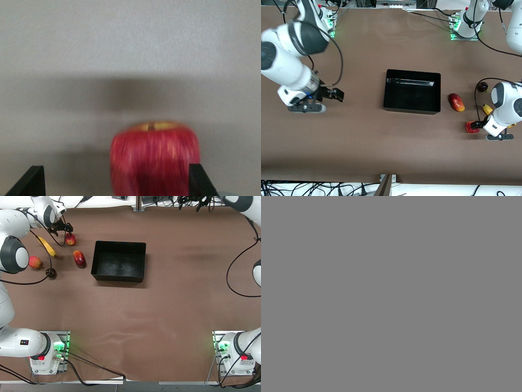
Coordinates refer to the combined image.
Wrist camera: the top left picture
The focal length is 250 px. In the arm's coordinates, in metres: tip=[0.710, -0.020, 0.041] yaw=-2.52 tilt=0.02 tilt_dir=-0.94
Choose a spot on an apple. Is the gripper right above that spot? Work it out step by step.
Apple: at (155, 170)
Where the gripper would land: (118, 170)
Gap right in the image ≈ 0.025 m
Gap up in the image ≈ 0.003 m
Image right, in the arm's axes = (cos(yaw), sin(yaw)) = (cos(-2.52), sin(-2.52)) = (-0.813, -0.582)
Image up, in the arm's axes = (-sin(yaw), cos(yaw)) = (0.582, -0.813)
Move = gap right × image right + gap up × image up = 0.025 × (-0.813, -0.582) + 0.003 × (0.582, -0.813) = (-0.019, -0.017) m
New position = tip + move = (0.710, -0.020) + (-0.019, -0.017) = (0.691, -0.037) m
Distance to move = √((-0.019)² + (-0.017)²) = 0.025 m
Lined up (within 0.02 m)? 0.025 ≥ 0.02, so no
